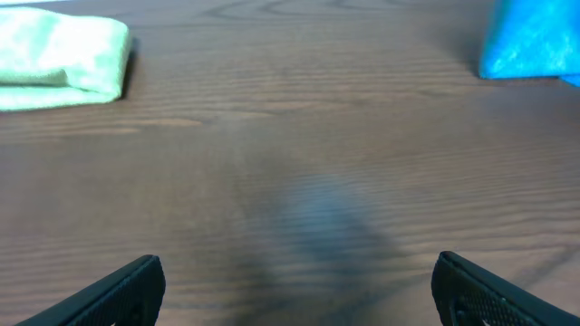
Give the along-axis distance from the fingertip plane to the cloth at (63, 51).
~10.6in
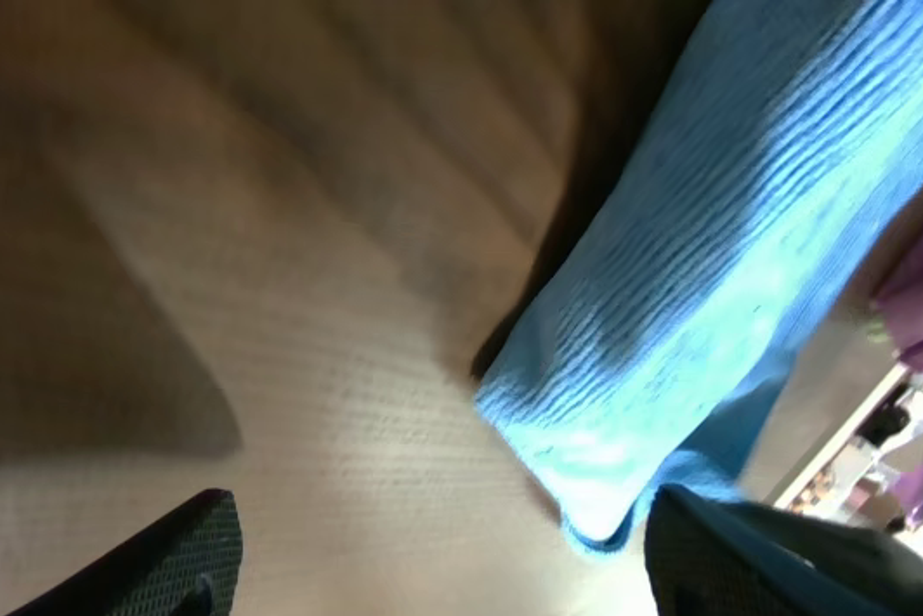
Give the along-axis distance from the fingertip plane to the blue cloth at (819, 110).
~1.3in
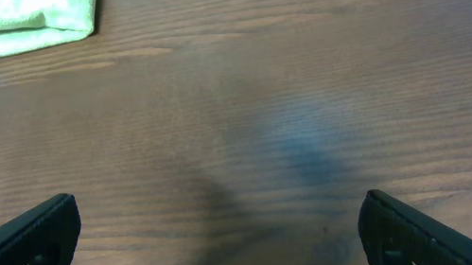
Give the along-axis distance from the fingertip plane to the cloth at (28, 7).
~11.1in
